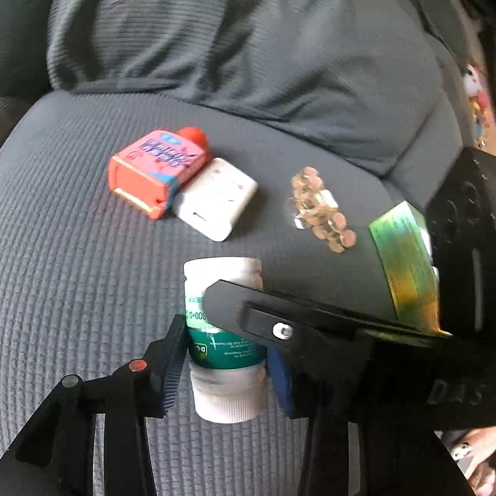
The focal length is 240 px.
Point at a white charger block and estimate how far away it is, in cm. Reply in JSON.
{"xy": [216, 198], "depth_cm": 15.9}
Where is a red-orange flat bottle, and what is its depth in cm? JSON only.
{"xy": [157, 172], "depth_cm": 13.5}
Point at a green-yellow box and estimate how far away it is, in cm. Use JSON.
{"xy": [405, 260], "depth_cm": 22.7}
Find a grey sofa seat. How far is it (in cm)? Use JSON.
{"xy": [39, 267], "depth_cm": 11.4}
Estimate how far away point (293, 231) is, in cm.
21.3
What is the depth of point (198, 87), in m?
0.230
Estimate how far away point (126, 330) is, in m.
0.123
